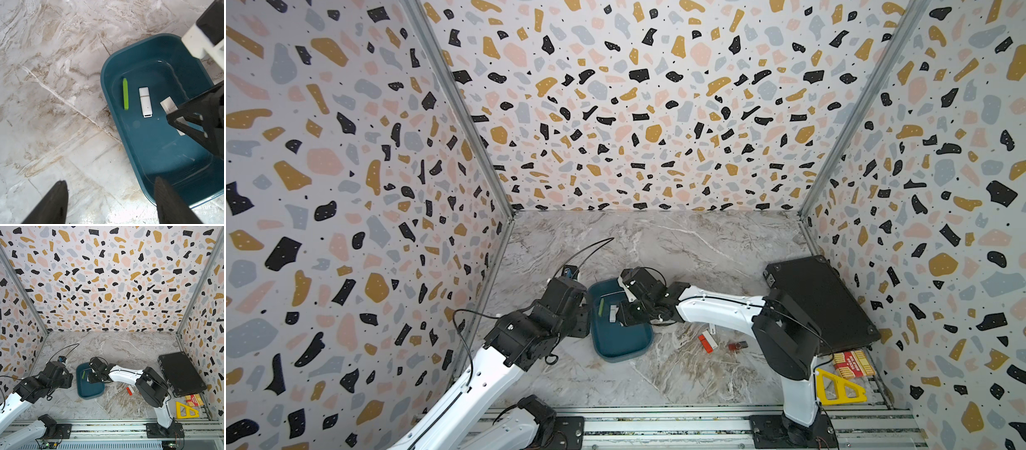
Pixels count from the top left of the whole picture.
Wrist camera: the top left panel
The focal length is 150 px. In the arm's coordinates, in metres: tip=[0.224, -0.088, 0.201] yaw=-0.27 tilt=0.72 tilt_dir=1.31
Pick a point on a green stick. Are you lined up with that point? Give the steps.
Green stick: at (125, 93)
Where the gripper would land if lowered straight down: (112, 156)
Error right in the picture ≈ 0.024 m
Error up in the picture ≈ 0.107 m
Picture right, in the arm's axes = (cos(yaw), sin(yaw)) = (cos(-0.27), sin(-0.27)) = (0.964, -0.267)
Picture up, in the arm's axes = (-sin(yaw), cos(yaw)) = (0.267, 0.964)
Move = error right × picture right + error up × picture up = 0.024 × (0.964, -0.267) + 0.107 × (0.267, 0.964) = (0.052, 0.097) m
New position = tip + move = (0.224, -0.088) + (0.052, 0.097) = (0.276, 0.009) m
Distance to move = √(0.052² + 0.097²) = 0.110 m
Lined up (within 0.02 m)? 0.110 ≥ 0.02, so no
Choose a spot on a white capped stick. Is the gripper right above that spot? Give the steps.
White capped stick: at (145, 101)
Where the gripper would land if lowered straight down: (112, 156)
Error right in the picture ≈ 0.062 m
Error up in the picture ≈ 0.094 m
Picture right, in the arm's axes = (cos(yaw), sin(yaw)) = (cos(-0.27), sin(-0.27)) = (0.964, -0.267)
Picture up, in the arm's axes = (-sin(yaw), cos(yaw)) = (0.267, 0.964)
Move = error right × picture right + error up × picture up = 0.062 × (0.964, -0.267) + 0.094 × (0.267, 0.964) = (0.085, 0.074) m
New position = tip + move = (0.224, -0.088) + (0.085, 0.074) = (0.309, -0.014) m
Distance to move = √(0.085² + 0.074²) = 0.113 m
Lined up (within 0.02 m)? 0.113 ≥ 0.02, so no
